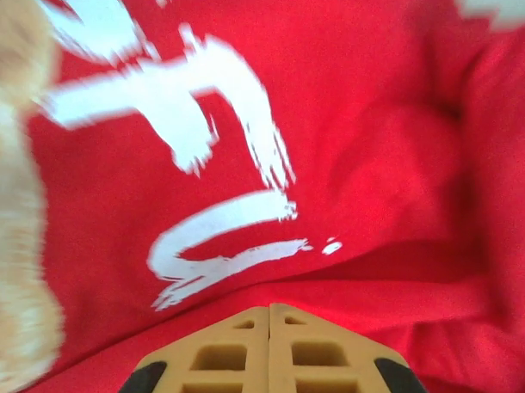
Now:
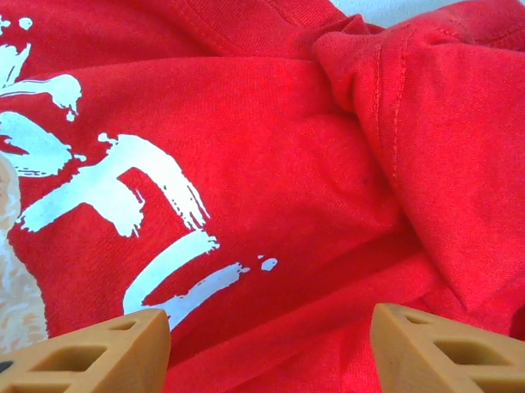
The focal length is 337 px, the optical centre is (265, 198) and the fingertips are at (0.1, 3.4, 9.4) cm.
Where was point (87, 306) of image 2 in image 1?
[105, 240]
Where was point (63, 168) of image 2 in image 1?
[120, 53]
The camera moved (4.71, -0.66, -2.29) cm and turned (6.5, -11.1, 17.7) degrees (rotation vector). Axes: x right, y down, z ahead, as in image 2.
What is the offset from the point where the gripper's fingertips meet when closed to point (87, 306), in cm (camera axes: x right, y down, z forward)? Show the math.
In image 1: (105, 240)
Lens distortion: small
Without the rotation = (105, 240) rotated by (-6.5, 11.1, -17.7) degrees = (200, 311)
Disparity in x = 200 − 87 = 113 px
Pixels from centre = 200 − 265 = -65 px
Depth = (focal length × move right − pixels from centre × move ahead) ÷ disparity = (337 × 4.71 − (-65) × (-2.29)) ÷ 113 = (1587.27 − 148.85) ÷ 113 = 1438.42 ÷ 113 = 12.7 cm
Right of the camera = (x − centre x) × depth ÷ focal length = (87 − 265) × 12.7 ÷ 337 = -6.7 cm
Down from the camera = (y − centre y) × depth ÷ focal length = (306 − 198) × 12.7 ÷ 337 = 4.1 cm
From the fingertips = (right, down, depth) − fingertips = (-6.7, 4.1, 12.7) − (0.1, 3.4, 9.4) = (-6.8, 0.7, 3.3) cm
Between the fingers? no
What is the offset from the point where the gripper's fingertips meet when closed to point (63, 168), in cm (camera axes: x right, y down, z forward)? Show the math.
In image 1: (120, 53)
Lens distortion: small
Without the rotation = (120, 53) rotated by (-6.5, 11.1, -17.7) degrees = (168, 140)
Disparity in x = 168 − 63 = 105 px
Pixels from centre = 168 − 265 = -97 px
Depth = (focal length × move right − pixels from centre × move ahead) ÷ disparity = (337 × 4.71 − (-97) × (-2.29)) ÷ 105 = (1587.27 − 222.13) ÷ 105 = 1365.14 ÷ 105 = 13.0 cm
Right of the camera = (x − centre x) × depth ÷ focal length = (63 − 265) × 13.0 ÷ 337 = -7.8 cm
Down from the camera = (y − centre y) × depth ÷ focal length = (168 − 198) × 13.0 ÷ 337 = -1.2 cm
From the fingertips = (right, down, depth) − fingertips = (-7.8, -1.2, 13.0) − (0.1, 3.4, 9.4) = (-7.9, -4.6, 3.6) cm
Between the fingers? no
